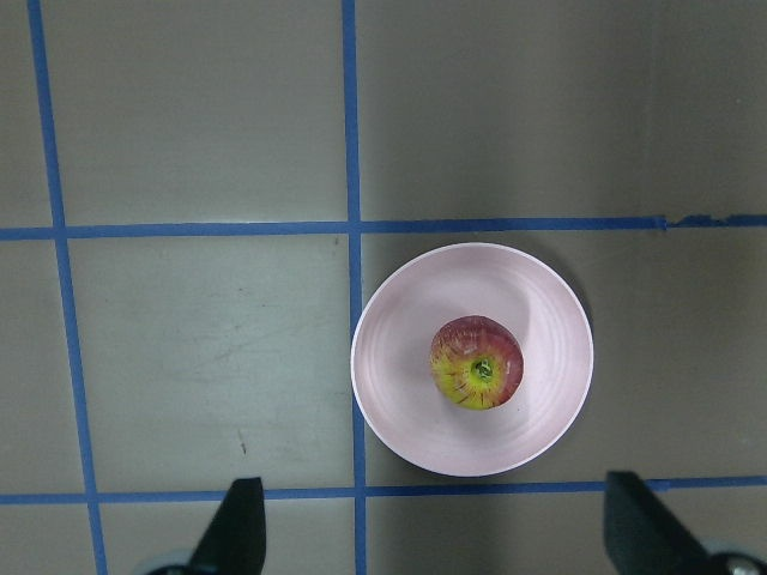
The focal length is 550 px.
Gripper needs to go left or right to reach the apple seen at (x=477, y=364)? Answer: To bring the tool in line with the apple seen at (x=477, y=364), nudge it right.
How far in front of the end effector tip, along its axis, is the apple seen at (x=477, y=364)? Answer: The along-axis distance from the fingertips to the apple seen at (x=477, y=364) works out to 24.6 centimetres.
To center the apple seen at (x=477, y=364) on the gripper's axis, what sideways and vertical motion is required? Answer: The sideways and vertical offset from the gripper's axis to the apple seen at (x=477, y=364) is 5.4 centimetres to the right and 2.4 centimetres down.
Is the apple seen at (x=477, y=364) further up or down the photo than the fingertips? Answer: The apple seen at (x=477, y=364) is further up in the photo.
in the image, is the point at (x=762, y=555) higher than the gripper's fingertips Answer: No.
